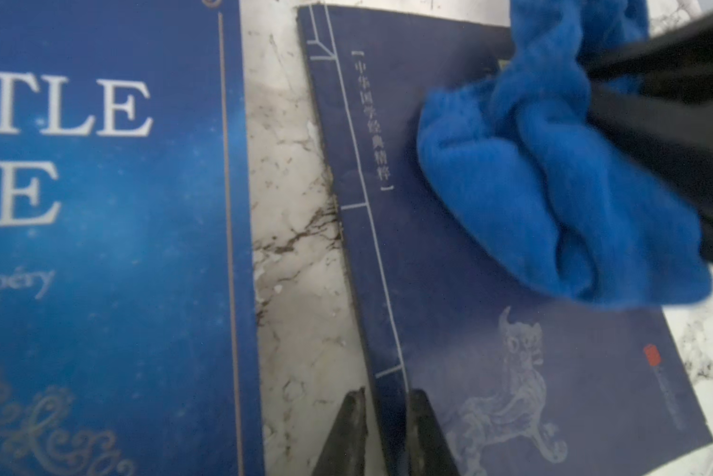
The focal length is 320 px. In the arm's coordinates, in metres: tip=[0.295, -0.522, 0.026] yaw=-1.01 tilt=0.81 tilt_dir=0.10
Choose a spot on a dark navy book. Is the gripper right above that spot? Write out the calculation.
Dark navy book: pixel (485, 279)
Where the gripper would land: (375, 400)
Gap right in the picture ≈ 0.043 m
Gap up in the picture ≈ 0.035 m
Picture right, in the arm's axes = (cos(yaw), sin(yaw)) = (cos(-1.01), sin(-1.01)) = (0.532, -0.847)
Picture up, in the arm's axes = (-sin(yaw), cos(yaw)) = (0.847, 0.532)
Move = gap right * picture right + gap up * picture up = 0.043 * (0.532, -0.847) + 0.035 * (0.847, 0.532) = (0.053, -0.018) m
Goal = tip + move = (0.295, -0.522) + (0.053, -0.018) = (0.348, -0.540) m
Length of the move = sqrt(0.053^2 + (-0.018)^2) = 0.056 m
Lined up (within 0.02 m)? 0.056 >= 0.02, so no
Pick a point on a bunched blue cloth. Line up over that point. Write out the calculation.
Bunched blue cloth: pixel (548, 181)
Where the gripper would land: (375, 400)
Gap right in the picture ≈ 0.045 m
Gap up in the picture ≈ 0.062 m
Picture right, in the arm's axes = (cos(yaw), sin(yaw)) = (cos(-1.01), sin(-1.01)) = (0.532, -0.847)
Picture up, in the arm's axes = (-sin(yaw), cos(yaw)) = (0.847, 0.532)
Move = gap right * picture right + gap up * picture up = 0.045 * (0.532, -0.847) + 0.062 * (0.847, 0.532) = (0.076, -0.005) m
Goal = tip + move = (0.295, -0.522) + (0.076, -0.005) = (0.371, -0.527) m
Length of the move = sqrt(0.076^2 + (-0.005)^2) = 0.076 m
Lined up to begin with (within 0.02 m)? 0.076 >= 0.02, so no
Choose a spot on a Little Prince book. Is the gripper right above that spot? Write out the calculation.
Little Prince book: pixel (94, 181)
Where the gripper would land: (375, 400)
Gap right in the picture ≈ -0.076 m
Gap up in the picture ≈ 0.054 m
Picture right, in the arm's axes = (cos(yaw), sin(yaw)) = (cos(-1.01), sin(-1.01)) = (0.532, -0.847)
Picture up, in the arm's axes = (-sin(yaw), cos(yaw)) = (0.847, 0.532)
Move = gap right * picture right + gap up * picture up = -0.076 * (0.532, -0.847) + 0.054 * (0.847, 0.532) = (0.005, 0.093) m
Goal = tip + move = (0.295, -0.522) + (0.005, 0.093) = (0.300, -0.429) m
Length of the move = sqrt(0.005^2 + 0.093^2) = 0.093 m
Lined up (within 0.02 m)? 0.093 >= 0.02, so no
